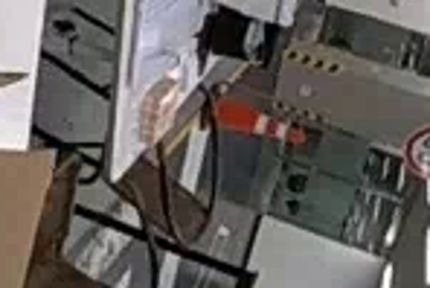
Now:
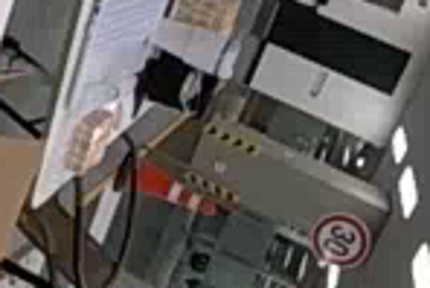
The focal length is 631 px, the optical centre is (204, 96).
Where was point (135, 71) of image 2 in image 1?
[193, 32]
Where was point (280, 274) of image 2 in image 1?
[379, 187]
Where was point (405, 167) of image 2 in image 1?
out of view
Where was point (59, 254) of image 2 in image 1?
[148, 208]
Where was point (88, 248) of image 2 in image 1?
[178, 196]
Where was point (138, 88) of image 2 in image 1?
[200, 47]
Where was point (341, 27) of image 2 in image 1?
out of view
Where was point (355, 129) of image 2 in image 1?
out of view
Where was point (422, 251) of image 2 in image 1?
out of view
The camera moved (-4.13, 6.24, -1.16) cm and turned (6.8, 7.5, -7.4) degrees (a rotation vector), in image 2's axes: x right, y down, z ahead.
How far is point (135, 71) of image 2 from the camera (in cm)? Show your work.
In image 1: (193, 32)
Lens distortion: small
Without the rotation = (193, 32) rotated by (-6.8, -7.5, 7.4) degrees = (114, 100)
Parallax in y = 100 - 71 = 29 px
Pixels from centre = 100 - 96 = 4 px
Depth = (focal length * move down - pixels from centre * move ahead) / parallax = (631 * 6.24 - 4 * (-1.16)) / 29 = (3937.44 - (-4.64)) / 29 = 3942.08 / 29 = 135.9 cm
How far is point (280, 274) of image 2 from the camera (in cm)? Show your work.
In image 1: (379, 187)
Lens distortion: small
Without the rotation = (379, 187) rotated by (-6.8, -7.5, 7.4) degrees = (278, 278)
Parallax in y = 278 - 274 = 4 px, too small to triangulate
Depth ≈ 1039.2 cm
